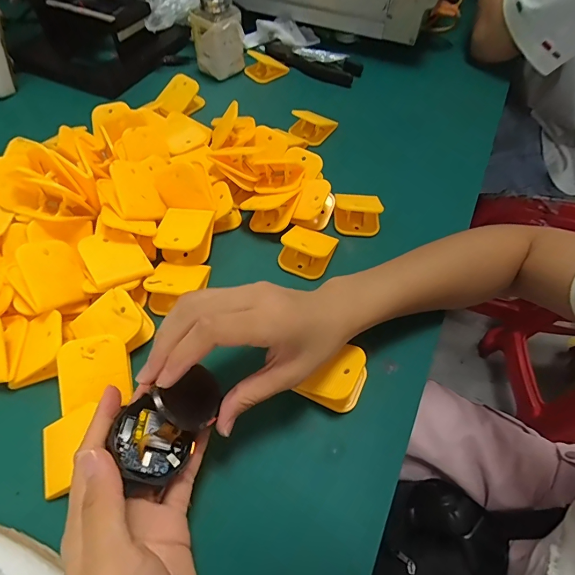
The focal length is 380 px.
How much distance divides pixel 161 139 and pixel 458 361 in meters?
1.041

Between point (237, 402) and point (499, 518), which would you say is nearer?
point (237, 402)

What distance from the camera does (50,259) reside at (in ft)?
1.014

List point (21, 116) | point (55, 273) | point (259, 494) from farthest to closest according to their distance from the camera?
point (21, 116), point (55, 273), point (259, 494)

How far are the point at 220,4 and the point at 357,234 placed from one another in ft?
1.180

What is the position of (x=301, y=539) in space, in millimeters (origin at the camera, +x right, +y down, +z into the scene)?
(9, 171, 257)

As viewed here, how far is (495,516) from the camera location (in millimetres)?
390

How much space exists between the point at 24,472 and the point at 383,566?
0.311 m

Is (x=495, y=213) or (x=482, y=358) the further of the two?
(x=482, y=358)

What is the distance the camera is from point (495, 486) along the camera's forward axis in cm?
39.7

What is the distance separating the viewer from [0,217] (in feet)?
1.120

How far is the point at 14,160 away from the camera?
1.120ft

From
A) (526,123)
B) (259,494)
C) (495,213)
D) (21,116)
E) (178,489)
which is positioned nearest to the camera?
(178,489)

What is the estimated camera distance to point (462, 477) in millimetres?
399

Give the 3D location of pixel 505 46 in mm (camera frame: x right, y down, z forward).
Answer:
(307, -338, 526)

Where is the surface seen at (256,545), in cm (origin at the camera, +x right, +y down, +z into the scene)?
(-2.0, 17.1, 25.1)

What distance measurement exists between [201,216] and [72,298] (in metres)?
0.134

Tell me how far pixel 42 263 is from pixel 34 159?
0.368 feet

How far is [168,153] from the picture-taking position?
0.401 meters

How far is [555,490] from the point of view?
1.312 ft

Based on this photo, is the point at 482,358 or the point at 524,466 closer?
the point at 524,466

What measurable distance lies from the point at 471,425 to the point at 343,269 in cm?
23.6

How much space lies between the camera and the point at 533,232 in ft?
1.091
